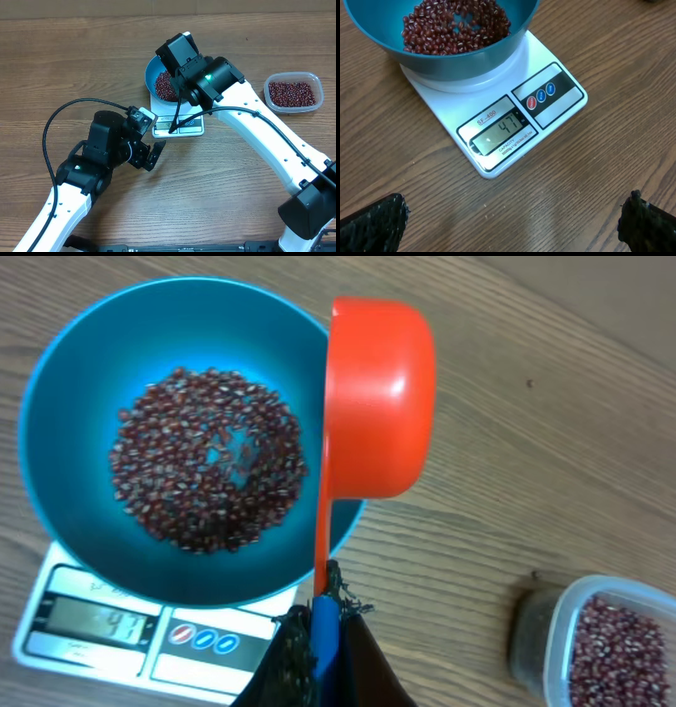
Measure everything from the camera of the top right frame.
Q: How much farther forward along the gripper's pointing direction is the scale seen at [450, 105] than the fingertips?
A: Counting only the direction the gripper points, the scale seen at [450, 105] is ahead of the jaw tips by 15.4 cm.
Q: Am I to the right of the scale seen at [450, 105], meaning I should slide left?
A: Yes.
